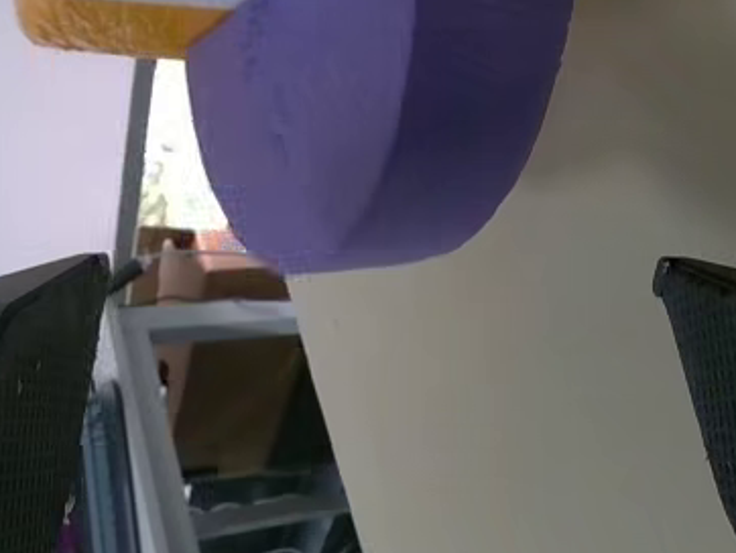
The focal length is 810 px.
the spot at pixel (90, 350) distance from viewpoint: 94mm
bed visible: no
camera range to the spot at pixel (261, 80): 142mm
closer: the spot at pixel (159, 539) or the purple foam disc at (393, 68): the purple foam disc at (393, 68)
